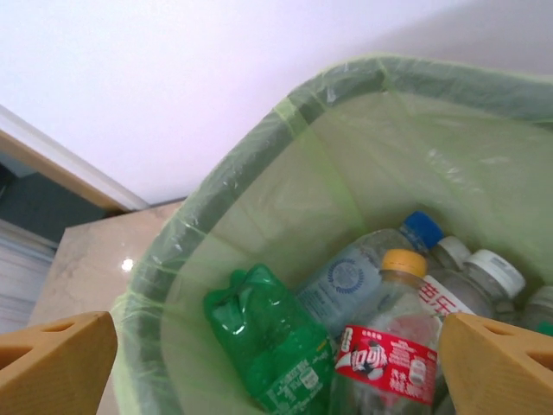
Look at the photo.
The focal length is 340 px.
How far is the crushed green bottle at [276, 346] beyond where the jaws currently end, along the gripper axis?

~98 mm

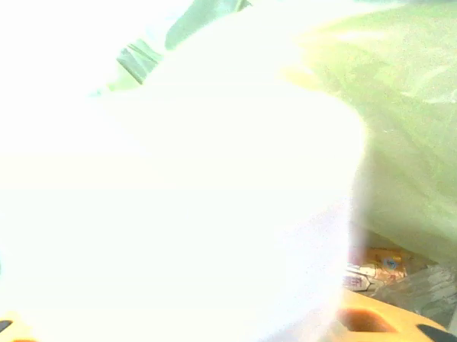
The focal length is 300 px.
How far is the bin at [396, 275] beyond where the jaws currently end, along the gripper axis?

~120 mm

